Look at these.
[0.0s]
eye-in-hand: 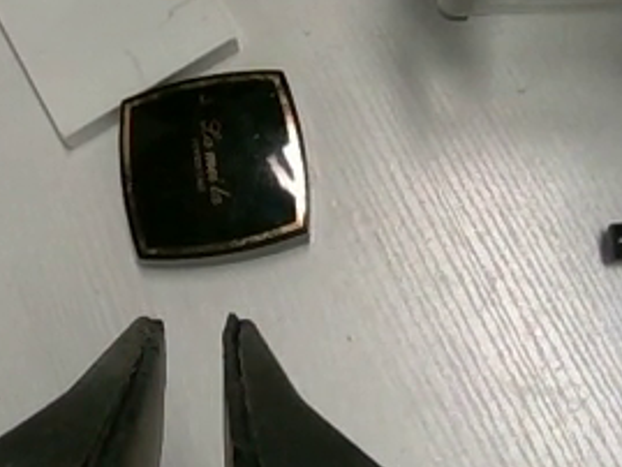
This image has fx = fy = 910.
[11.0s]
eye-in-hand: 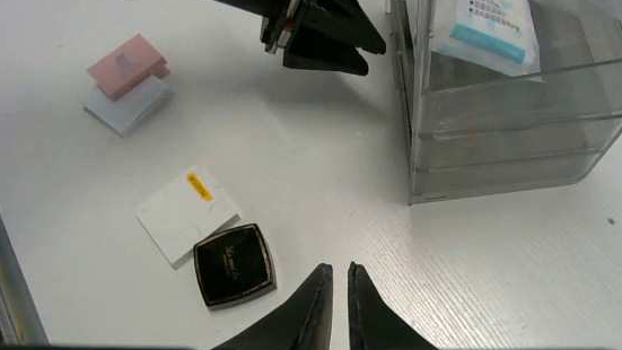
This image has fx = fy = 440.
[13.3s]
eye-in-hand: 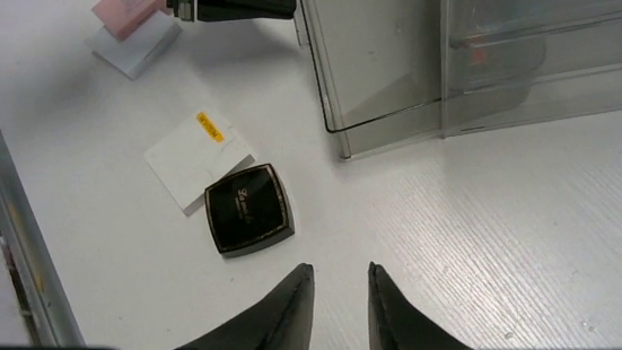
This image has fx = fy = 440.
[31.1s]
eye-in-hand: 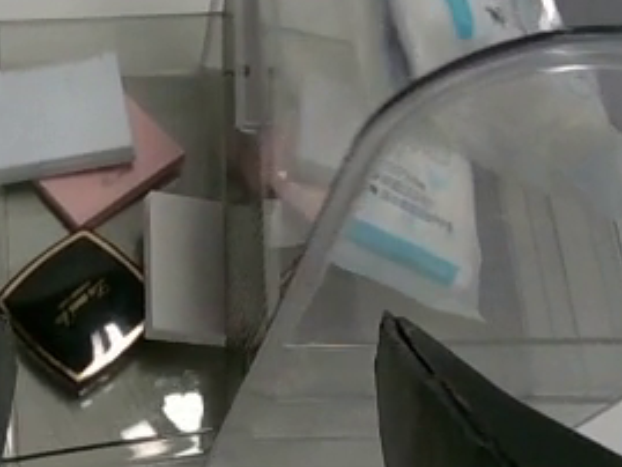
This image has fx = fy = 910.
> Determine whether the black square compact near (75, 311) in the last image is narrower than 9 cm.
Yes.
